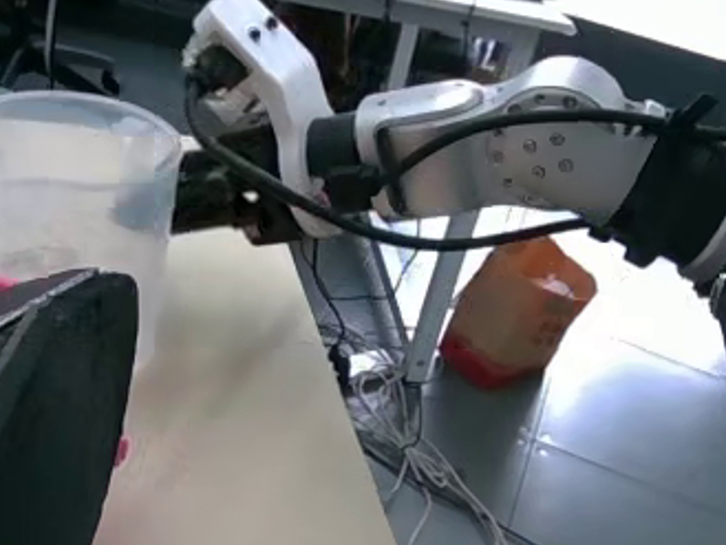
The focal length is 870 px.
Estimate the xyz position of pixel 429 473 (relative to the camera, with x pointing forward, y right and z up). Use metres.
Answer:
(1.252, 0.096, -0.294)

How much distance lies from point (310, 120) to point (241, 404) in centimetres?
12.9

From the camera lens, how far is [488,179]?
0.387m

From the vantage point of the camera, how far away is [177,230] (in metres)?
0.399

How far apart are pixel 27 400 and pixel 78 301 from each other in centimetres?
1.8

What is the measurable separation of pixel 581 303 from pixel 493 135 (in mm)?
1030

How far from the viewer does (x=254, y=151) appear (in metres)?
0.390

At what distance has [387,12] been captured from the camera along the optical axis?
105.0cm

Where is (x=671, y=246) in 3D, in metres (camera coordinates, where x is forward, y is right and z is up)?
(0.370, 0.134, 0.011)

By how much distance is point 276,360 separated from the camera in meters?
0.379

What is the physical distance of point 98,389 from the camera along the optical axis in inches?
3.49

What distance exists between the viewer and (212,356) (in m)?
0.377

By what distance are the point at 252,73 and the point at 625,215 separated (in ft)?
0.574

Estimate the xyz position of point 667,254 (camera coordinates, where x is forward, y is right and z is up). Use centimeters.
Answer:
(37.4, 13.3, 0.7)

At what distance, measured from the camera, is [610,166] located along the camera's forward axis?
37.1 cm

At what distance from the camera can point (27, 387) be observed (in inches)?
2.70

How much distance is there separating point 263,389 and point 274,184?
0.089 m
